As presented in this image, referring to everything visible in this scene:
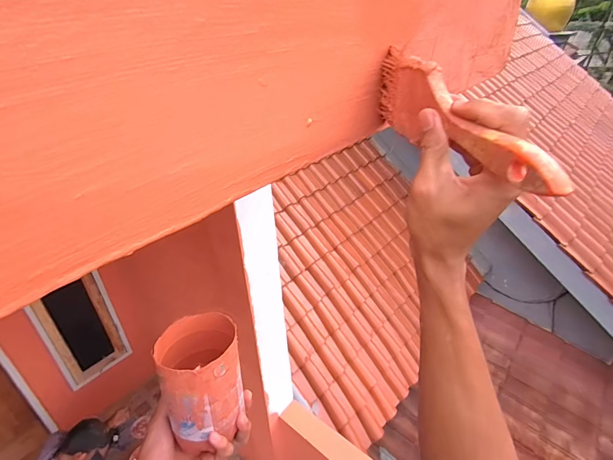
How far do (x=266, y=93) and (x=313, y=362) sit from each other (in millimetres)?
2471

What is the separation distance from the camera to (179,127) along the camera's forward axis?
18.9 centimetres

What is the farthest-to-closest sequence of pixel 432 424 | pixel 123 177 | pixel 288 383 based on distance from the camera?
pixel 288 383, pixel 432 424, pixel 123 177

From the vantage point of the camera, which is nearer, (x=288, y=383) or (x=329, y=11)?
(x=329, y=11)

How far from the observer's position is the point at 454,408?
292 millimetres

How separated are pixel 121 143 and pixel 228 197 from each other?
0.255 feet

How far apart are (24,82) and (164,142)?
0.200 feet

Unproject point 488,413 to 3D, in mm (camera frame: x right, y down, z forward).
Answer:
(151, 152, 293)

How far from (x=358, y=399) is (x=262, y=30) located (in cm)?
276.6

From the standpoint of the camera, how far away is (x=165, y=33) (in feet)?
0.55

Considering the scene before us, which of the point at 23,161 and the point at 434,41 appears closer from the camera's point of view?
the point at 23,161

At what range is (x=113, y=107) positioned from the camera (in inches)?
6.33

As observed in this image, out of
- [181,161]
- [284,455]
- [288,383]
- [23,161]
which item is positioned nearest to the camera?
[23,161]

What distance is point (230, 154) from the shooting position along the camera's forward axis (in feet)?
0.73

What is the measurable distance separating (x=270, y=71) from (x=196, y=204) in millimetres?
96

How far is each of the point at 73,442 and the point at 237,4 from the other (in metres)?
2.57

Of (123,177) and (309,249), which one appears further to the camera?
(309,249)

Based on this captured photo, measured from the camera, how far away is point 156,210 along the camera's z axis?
19.7 centimetres

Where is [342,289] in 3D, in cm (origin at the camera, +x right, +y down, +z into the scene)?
(29.3, 48.8, 289.8)

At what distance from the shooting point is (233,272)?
143.8 centimetres

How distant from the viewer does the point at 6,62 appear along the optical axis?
129 millimetres

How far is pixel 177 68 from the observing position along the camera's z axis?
0.18 m

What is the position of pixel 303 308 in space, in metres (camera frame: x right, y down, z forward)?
(-0.025, 0.579, 2.609)
